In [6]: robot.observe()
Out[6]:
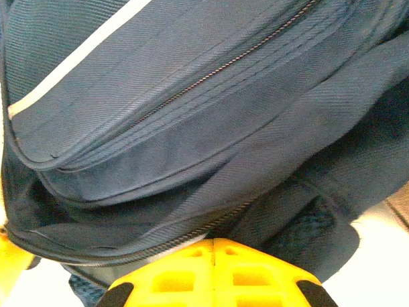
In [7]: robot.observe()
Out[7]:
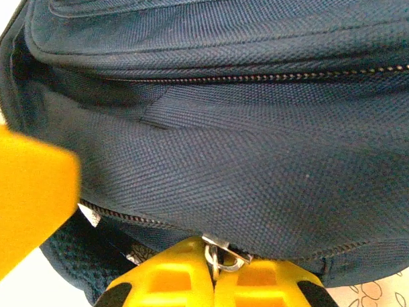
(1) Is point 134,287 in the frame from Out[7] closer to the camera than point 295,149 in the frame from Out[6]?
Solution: Yes.
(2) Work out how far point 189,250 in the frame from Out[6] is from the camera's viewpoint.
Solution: ~81 millimeters.
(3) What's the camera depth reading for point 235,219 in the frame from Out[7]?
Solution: ~66 millimeters.
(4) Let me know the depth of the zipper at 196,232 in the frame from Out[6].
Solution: ~93 millimeters.
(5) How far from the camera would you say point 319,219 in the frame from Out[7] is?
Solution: ~64 millimeters.
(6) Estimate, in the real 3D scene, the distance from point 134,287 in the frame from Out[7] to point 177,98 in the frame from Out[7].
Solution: ~56 millimeters.
